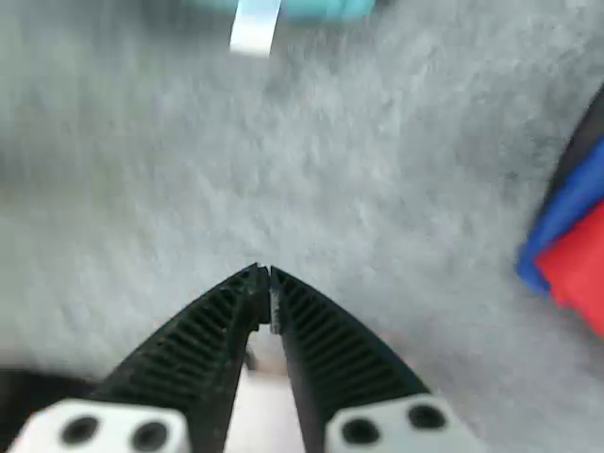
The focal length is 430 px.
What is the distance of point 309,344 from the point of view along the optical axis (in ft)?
0.330

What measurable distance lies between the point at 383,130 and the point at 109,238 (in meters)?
0.141

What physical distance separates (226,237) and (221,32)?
91 millimetres

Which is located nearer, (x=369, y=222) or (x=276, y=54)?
(x=276, y=54)

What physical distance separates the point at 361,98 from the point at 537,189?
8.9 centimetres

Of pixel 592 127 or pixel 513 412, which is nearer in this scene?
pixel 592 127

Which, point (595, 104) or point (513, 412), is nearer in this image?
point (595, 104)

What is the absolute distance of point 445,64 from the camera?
6.68 inches

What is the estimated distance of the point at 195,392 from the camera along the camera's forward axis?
0.085m

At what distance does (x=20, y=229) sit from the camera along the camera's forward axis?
211 millimetres

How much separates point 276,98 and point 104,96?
0.238 feet

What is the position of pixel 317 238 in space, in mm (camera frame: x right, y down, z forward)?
(10, 8, 207)

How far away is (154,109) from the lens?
0.183 m

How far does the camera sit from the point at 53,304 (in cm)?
23.2

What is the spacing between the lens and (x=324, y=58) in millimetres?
170

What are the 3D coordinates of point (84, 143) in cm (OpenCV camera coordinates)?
(-9.4, -3.4, 19.1)

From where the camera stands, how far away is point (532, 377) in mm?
242

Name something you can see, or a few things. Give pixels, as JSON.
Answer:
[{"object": "teal shirt", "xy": [302, 8]}]
